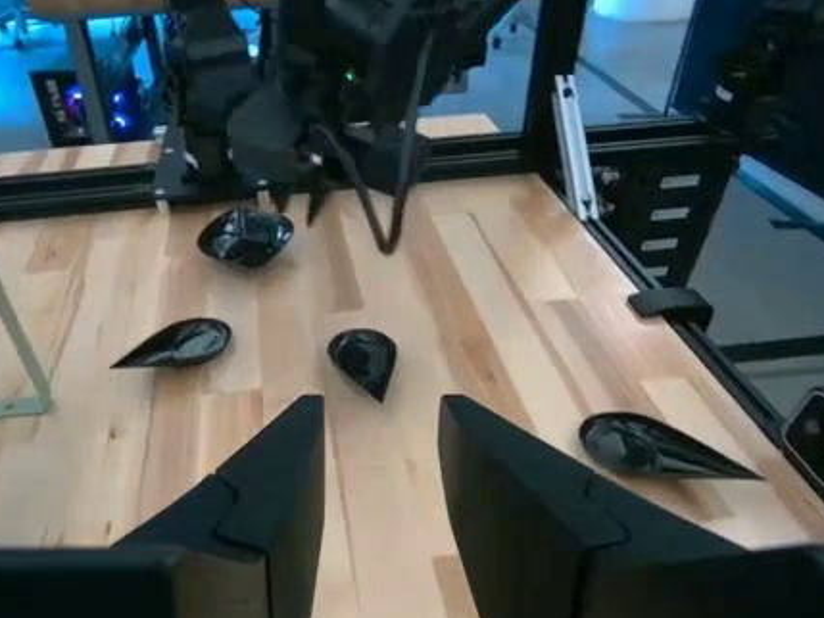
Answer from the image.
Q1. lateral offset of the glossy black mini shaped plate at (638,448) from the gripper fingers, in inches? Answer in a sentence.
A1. The side-to-side move that centers the gripper on the glossy black mini shaped plate at (638,448) is 7.0 in to the right.

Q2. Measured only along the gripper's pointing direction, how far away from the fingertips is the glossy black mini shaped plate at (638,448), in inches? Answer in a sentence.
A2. Moving straight along its axis, the tool tip reaches the level of the glossy black mini shaped plate at (638,448) after 9.1 in.

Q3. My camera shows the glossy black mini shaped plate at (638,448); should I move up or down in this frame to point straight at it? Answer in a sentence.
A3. In the camera picture, the jaws need to travel toward the glossy black mini shaped plate at (638,448) by going down.

